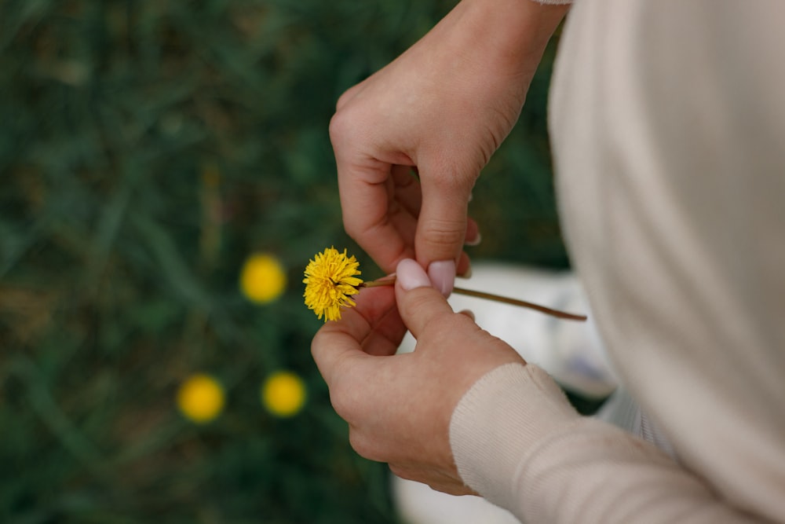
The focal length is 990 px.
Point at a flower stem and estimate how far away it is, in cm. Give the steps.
Position in the image: (491, 297)
Endpoints: (363, 283), (586, 316)
Size in the image = sqrt((586 - 363)^2 + (316 - 283)^2) = 225 px
Physical size: about 12.6 cm
Distance = focal length * physical size / size in the image = 990 * 12.6 / 225 = 55.4 cm
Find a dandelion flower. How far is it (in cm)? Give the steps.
Position in the image: (331, 283)
Endpoints: (324, 320), (337, 251)
Size in the image = sqrt((337 - 324)^2 + (320 - 251)^2) = 70 px
Physical size: about 3.7 cm
Distance = focal length * physical size / size in the image = 990 * 3.7 / 70 = 52.3 cm
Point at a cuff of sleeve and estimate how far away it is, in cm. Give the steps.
Position in the image: (505, 426)
Endpoints: (469, 486), (541, 370)
Size in the image = sqrt((541 - 469)^2 + (486 - 370)^2) = 137 px
Physical size: about 6.0 cm
Distance = focal length * physical size / size in the image = 990 * 6.0 / 137 = 43.4 cm
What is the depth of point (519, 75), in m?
0.528
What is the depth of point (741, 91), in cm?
34.9
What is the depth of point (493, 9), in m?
0.507
